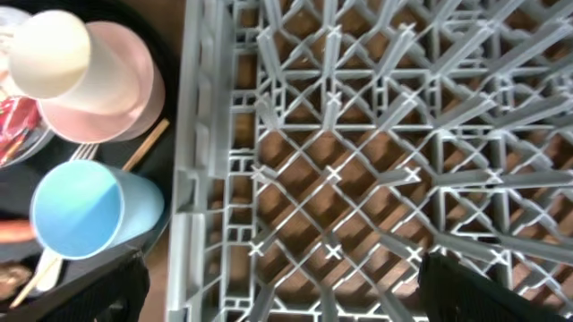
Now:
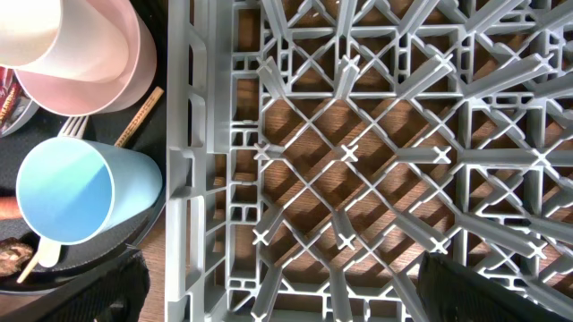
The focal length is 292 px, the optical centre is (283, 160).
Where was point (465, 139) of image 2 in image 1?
[437, 165]
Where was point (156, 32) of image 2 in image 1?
[165, 72]
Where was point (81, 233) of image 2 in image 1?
[88, 246]
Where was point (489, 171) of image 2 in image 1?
[460, 193]
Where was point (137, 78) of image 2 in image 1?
[147, 110]
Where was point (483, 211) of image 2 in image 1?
[458, 230]
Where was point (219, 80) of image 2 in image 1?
[221, 113]
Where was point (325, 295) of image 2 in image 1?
[316, 314]
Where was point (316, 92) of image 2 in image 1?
[306, 124]
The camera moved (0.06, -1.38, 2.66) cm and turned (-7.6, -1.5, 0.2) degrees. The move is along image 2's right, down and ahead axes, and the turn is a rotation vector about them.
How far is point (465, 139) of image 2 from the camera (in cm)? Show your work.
In image 1: (437, 165)
Lens distortion: small
With the camera's turn undone = (437, 165) rotated by (7.6, 1.5, -0.2) degrees = (448, 125)
Disparity in x = 448 - 465 = -17 px
Pixels from centre = 448 - 283 = 165 px
Depth = (focal length * move right - pixels from centre * move ahead) / disparity = (292 * 0.06 - 165 * 2.66) / (-17) = (17.52 - 438.9) / (-17) = -421.38 / (-17) = 24.8 cm
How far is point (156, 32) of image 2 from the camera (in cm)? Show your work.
In image 1: (165, 72)
Lens distortion: small
With the camera's turn undone = (165, 72) rotated by (7.6, 1.5, -0.2) degrees = (168, 29)
Disparity in x = 168 - 156 = 12 px
Pixels from centre = 168 - 283 = -115 px
Depth = (focal length * move right - pixels from centre * move ahead) / disparity = (292 * 0.06 - (-115) * 2.66) / 12 = (17.52 - (-305.9)) / 12 = 323.42 / 12 = 27.0 cm
